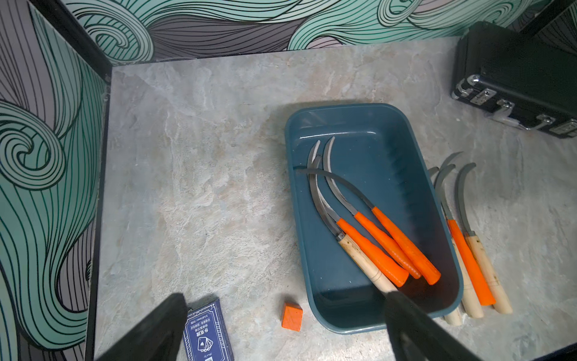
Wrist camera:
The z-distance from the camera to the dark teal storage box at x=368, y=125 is 17.4 inches.
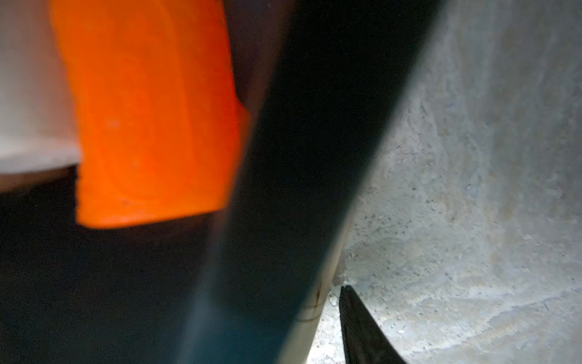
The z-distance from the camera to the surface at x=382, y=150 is 3.3 inches.
